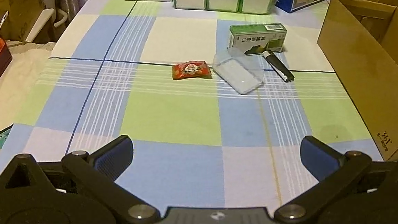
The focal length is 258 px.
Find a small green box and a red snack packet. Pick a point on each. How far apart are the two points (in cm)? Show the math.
Small green box: at (257, 36), depth ≈ 49.7 cm
Red snack packet: at (192, 70), depth ≈ 45.8 cm
Offset in the image plane ≈ 14.1 cm
Depth offset = 49.7 - 45.8 = 3.9 cm
Straight-line distance = sqrt(offset in the image plane^2 + depth offset^2) = sqrt(14.1^2 + 3.9^2) = 14.6 cm
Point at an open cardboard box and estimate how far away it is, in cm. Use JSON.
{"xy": [389, 77], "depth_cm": 34.2}
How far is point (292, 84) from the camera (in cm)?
47.5
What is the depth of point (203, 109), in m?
0.408
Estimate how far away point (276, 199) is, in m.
0.299
